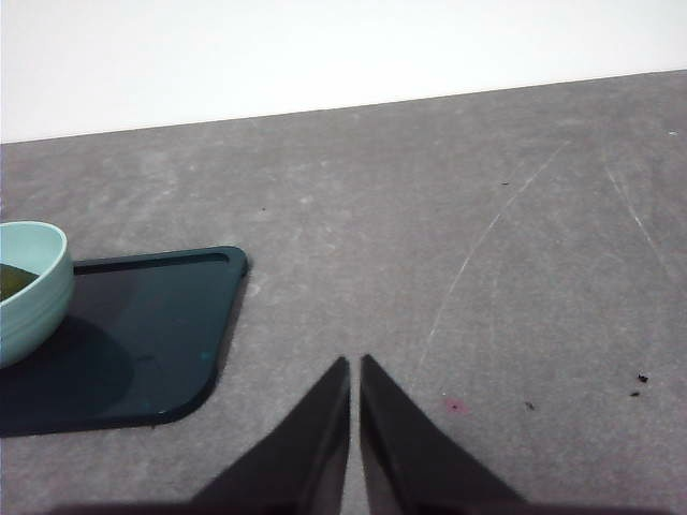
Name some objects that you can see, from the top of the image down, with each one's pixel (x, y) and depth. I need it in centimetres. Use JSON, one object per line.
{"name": "dark green object", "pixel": [13, 279], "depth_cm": 29.9}
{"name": "light green bowl", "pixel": [28, 317], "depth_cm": 27.4}
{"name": "black tray", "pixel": [139, 341], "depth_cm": 30.8}

